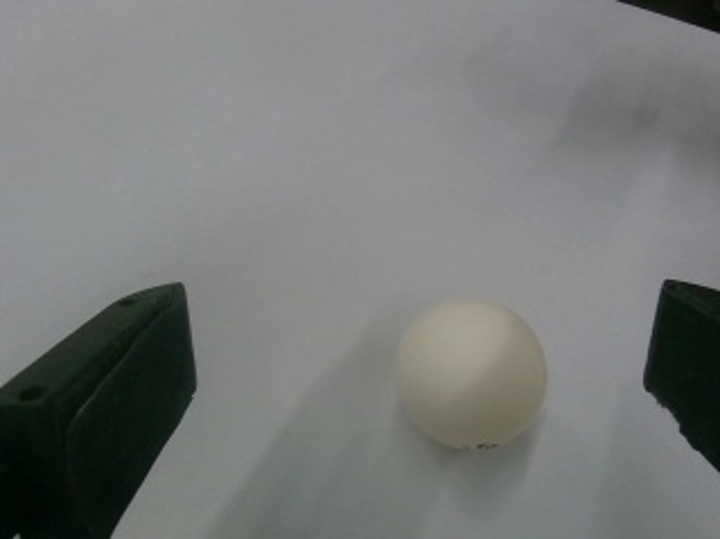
<question>Can I get the width of the ball, in m?</question>
<answer>Something like 0.039 meters.</answer>
<question>Need depth of the ball from the camera. I need it in m.</question>
<answer>Approximately 0.120 meters.</answer>
